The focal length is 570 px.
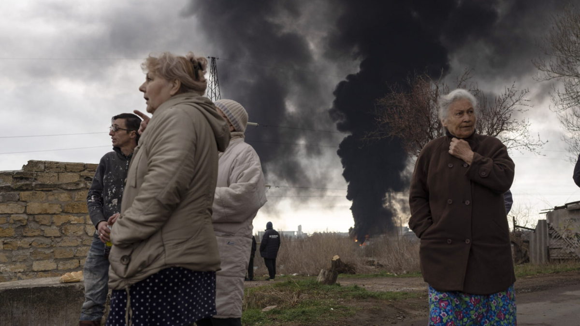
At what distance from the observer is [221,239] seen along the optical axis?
3.42 meters

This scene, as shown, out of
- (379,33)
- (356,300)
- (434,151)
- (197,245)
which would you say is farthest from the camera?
(379,33)

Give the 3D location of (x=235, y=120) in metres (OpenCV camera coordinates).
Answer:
(-0.36, -0.29, 3.79)

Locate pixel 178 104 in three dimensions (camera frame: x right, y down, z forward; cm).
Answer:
(-50, -26, 255)

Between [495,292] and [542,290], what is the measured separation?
27.8 feet

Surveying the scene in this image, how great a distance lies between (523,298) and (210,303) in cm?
817

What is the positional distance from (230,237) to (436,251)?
123 centimetres

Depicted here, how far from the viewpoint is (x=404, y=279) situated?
1568 cm

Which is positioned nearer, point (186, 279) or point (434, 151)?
point (186, 279)

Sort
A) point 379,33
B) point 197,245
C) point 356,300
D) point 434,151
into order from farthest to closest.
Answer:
point 379,33
point 356,300
point 434,151
point 197,245

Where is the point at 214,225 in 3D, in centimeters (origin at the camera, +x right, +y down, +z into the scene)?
(-45, 38, 342)

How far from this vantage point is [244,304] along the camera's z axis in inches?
328

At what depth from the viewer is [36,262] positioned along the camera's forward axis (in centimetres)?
968

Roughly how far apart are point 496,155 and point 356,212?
67.1m

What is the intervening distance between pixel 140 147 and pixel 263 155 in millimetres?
56257

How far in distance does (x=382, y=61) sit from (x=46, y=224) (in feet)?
189

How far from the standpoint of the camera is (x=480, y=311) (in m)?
3.17

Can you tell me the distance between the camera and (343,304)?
814 centimetres

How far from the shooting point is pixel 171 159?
2.35m

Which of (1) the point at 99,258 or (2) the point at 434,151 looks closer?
(2) the point at 434,151

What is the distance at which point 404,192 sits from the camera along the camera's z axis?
68.2 metres

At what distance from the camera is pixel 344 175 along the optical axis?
70.5m

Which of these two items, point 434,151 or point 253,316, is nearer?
point 434,151
